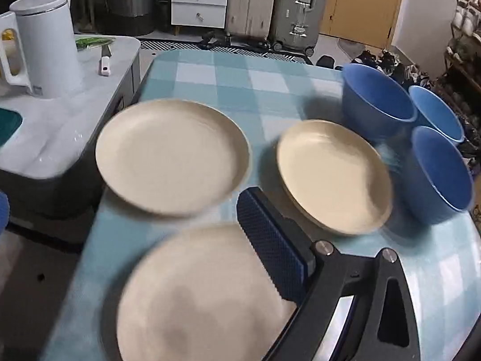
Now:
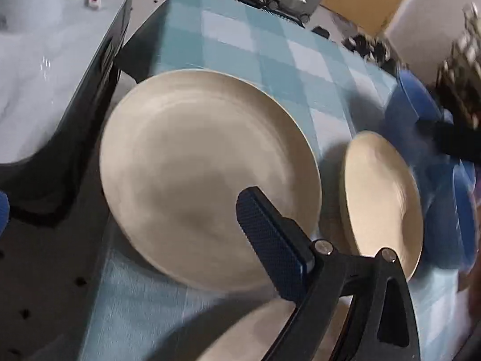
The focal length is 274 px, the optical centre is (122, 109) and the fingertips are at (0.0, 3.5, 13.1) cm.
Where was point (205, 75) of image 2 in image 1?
[165, 101]
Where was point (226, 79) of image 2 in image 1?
[180, 102]
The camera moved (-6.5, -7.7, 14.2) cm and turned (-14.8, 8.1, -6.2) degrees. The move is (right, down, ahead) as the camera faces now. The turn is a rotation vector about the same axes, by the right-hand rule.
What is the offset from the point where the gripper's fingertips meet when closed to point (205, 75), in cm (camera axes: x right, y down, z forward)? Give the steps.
Same point in image 1: (165, 101)
Lens distortion: small
Without the rotation = (165, 101) rotated by (14.8, -8.1, 6.2) degrees = (131, 31)
Parallax in x = 131 - 205 = -74 px
Pixels from centre = 131 - 122 = 9 px
Depth = (focal length * move right - pixels from centre * move ahead) / parallax = (274 * (-6.5) - 9 * 14.2) / (-74) = (-1781 - 127.8) / (-74) = -1908.8 / (-74) = 25.8 cm
Right of the camera: about 8.1 cm
Down from the camera: about -3.3 cm
Offset = (right, down, depth) - fingertips = (8.1, -3.3, 25.8) - (0.0, 3.5, 13.1) = (8.1, -6.8, 12.7) cm
If I closed now, would that point be between the fingertips? no
